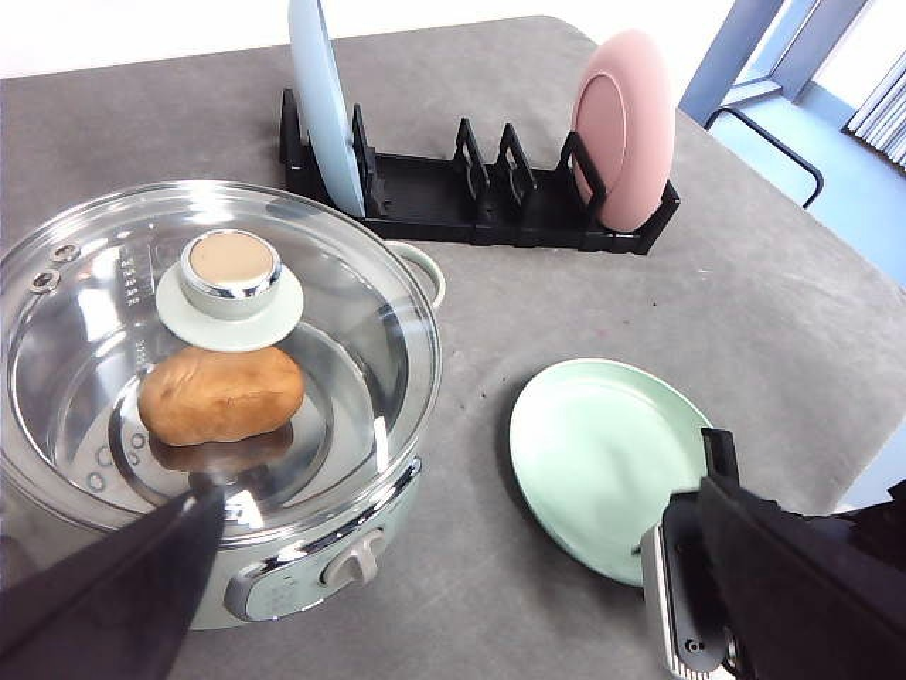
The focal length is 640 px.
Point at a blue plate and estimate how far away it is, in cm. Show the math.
Pixel: (322, 99)
Opposite edges: (299, 114), (345, 103)
Size in pixels = √((345 - 299)² + (114 - 103)²) = 47 px
True size ≈ 3.7 cm
Depth = focal length × true size / size in pixels = 640 × 3.7 / 47 = 50.4 cm
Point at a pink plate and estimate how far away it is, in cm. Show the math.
Pixel: (626, 128)
Opposite edges: (623, 31), (623, 233)
Size in pixels = 233 - 31 = 202 px
True size ≈ 19.7 cm
Depth = focal length × true size / size in pixels = 640 × 19.7 / 202 = 62.4 cm
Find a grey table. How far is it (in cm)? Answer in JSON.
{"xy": [793, 284], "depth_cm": 80.2}
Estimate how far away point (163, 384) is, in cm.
37.7
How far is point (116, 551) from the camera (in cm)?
8.6
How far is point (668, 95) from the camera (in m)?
0.60
